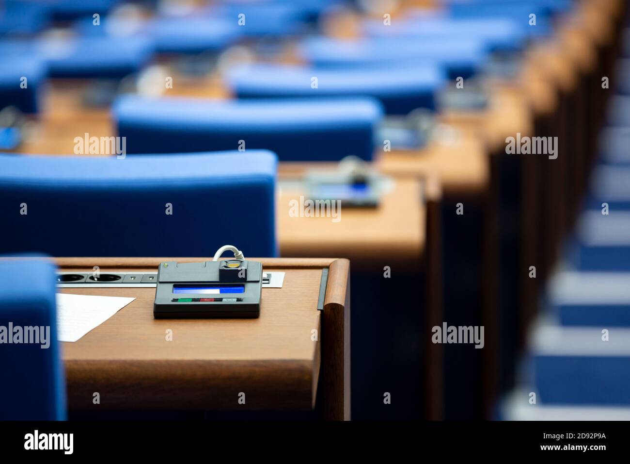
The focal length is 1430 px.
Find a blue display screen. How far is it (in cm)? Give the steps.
Location: (208, 289)
Edge pixels: (172, 290), (244, 289)
Apparent span = sqrt((244 - 172)^2 + (290 - 289)^2) = 72 px
Physical span: about 10.3 cm
Distance from the camera = focal length * physical span / apparent span = 1430 * 10.3 / 72 = 204.6 cm
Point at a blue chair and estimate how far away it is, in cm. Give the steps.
Location: (251, 126)
Edge pixels: (117, 122), (373, 130)
Apparent span = sqrt((373 - 117)^2 + (130 - 122)^2) = 256 px
Physical span: about 53.9 cm
Distance from the camera = focal length * physical span / apparent span = 1430 * 53.9 / 256 = 301.1 cm
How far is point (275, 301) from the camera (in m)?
2.076
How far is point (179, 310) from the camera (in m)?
2.029
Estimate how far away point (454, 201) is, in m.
3.442
